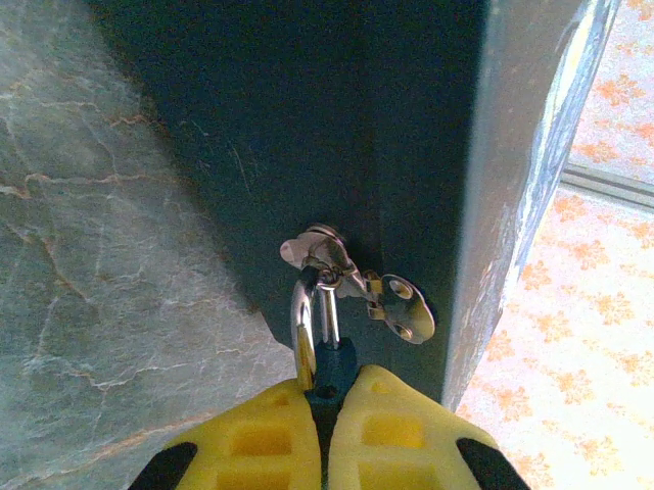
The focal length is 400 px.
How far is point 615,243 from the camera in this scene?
2.200 ft

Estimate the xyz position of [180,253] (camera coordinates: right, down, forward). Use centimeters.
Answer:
(-4.5, 0.2, 12.8)

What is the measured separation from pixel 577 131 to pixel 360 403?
72.8 cm

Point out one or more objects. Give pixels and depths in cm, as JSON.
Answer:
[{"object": "shackle", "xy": [305, 332], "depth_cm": 8.2}, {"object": "padlock", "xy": [333, 359], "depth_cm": 8.7}]

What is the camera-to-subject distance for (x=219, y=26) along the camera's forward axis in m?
0.064

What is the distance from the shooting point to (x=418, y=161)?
61 millimetres

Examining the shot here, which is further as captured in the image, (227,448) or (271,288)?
(271,288)

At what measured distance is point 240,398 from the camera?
190 mm

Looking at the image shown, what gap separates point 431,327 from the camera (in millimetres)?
85

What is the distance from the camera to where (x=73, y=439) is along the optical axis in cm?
12.5

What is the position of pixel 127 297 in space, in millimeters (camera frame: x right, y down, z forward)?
(-58, 15, 120)

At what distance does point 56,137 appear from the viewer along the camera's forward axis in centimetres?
8.9

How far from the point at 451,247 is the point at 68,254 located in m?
0.092

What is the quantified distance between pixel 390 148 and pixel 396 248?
0.071 ft

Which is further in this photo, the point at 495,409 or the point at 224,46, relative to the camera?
the point at 495,409

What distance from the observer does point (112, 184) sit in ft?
0.337

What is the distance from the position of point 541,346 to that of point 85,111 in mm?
726

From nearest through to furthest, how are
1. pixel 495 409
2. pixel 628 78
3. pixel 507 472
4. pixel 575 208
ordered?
pixel 507 472
pixel 628 78
pixel 495 409
pixel 575 208
